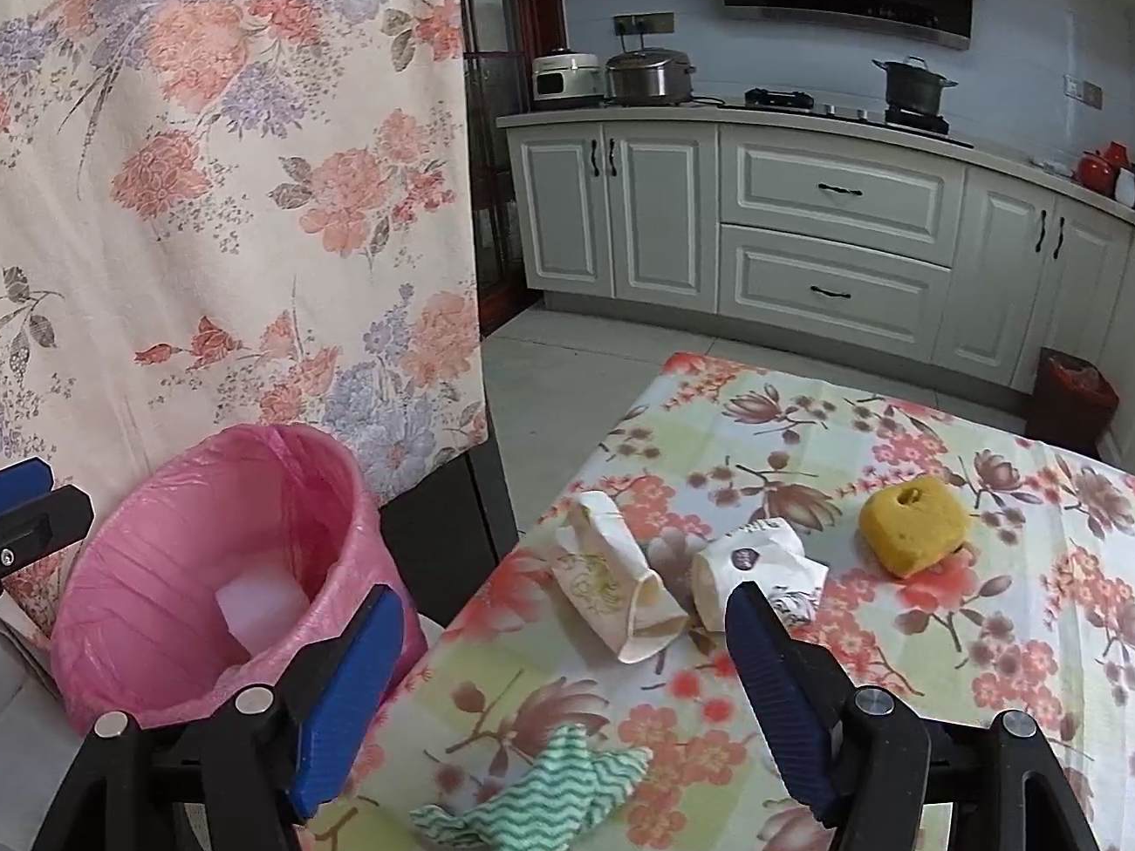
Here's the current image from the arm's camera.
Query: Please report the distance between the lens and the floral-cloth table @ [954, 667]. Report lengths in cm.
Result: 22.5 cm
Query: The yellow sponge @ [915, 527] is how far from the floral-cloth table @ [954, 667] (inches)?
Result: 3.5 in
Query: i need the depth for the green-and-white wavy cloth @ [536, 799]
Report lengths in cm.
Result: 18.6 cm
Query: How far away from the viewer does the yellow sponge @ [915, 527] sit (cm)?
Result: 27.1 cm
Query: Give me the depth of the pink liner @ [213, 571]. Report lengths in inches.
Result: 14.6 in
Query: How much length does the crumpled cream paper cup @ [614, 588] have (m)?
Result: 0.092 m
